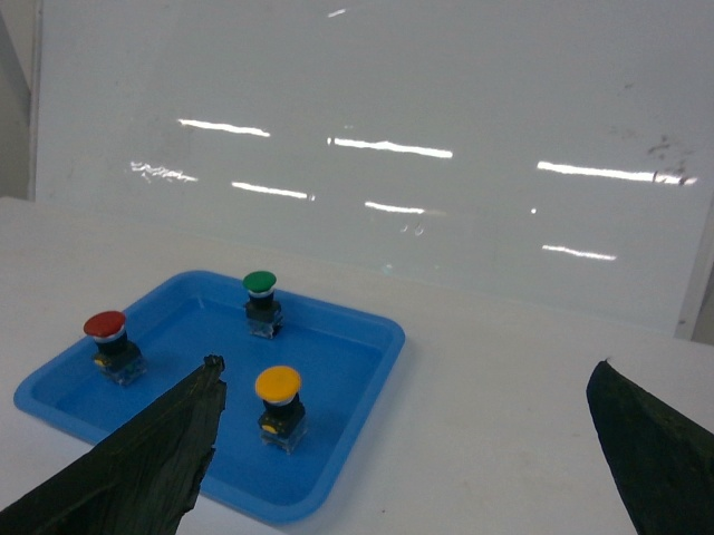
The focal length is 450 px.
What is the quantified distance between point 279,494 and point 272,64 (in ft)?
2.003

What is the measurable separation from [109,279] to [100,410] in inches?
10.69

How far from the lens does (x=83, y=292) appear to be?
621mm

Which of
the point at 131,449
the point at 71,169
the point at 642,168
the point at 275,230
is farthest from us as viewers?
the point at 71,169

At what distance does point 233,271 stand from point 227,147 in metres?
0.222

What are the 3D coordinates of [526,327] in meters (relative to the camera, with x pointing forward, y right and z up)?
(0.570, 0.210, -0.061)

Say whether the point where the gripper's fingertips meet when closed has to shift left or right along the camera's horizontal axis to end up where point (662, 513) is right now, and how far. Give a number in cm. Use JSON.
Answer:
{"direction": "right", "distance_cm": 4.5}

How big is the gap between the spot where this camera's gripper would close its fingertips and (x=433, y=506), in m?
0.319

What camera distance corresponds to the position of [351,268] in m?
0.684

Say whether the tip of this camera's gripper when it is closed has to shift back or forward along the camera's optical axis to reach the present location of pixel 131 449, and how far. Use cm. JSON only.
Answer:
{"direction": "back", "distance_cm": 3.0}

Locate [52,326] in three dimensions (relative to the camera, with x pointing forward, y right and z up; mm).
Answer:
(560, -384, -58)

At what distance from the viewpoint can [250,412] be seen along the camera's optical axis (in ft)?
1.437

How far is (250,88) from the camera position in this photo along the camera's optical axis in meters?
0.712

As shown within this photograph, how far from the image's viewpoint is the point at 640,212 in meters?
0.570

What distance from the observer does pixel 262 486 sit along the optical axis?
1.223ft

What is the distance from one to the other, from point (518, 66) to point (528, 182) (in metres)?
0.151

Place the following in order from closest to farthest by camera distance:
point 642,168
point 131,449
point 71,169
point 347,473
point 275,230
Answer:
point 131,449 → point 347,473 → point 642,168 → point 275,230 → point 71,169

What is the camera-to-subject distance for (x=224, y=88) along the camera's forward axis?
728 millimetres

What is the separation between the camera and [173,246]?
737 mm

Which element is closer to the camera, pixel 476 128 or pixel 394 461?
pixel 394 461

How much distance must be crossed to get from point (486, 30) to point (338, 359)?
46.9 centimetres

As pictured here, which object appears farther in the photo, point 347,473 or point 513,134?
point 513,134

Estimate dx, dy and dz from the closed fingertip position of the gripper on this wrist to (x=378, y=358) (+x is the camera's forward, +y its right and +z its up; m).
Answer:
(0.406, 0.011, -0.067)

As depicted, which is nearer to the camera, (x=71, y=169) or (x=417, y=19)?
(x=417, y=19)

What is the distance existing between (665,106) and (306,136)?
483 mm

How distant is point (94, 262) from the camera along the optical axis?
69.2 cm

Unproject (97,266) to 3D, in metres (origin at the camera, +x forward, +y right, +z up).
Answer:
(0.681, -0.400, 0.019)
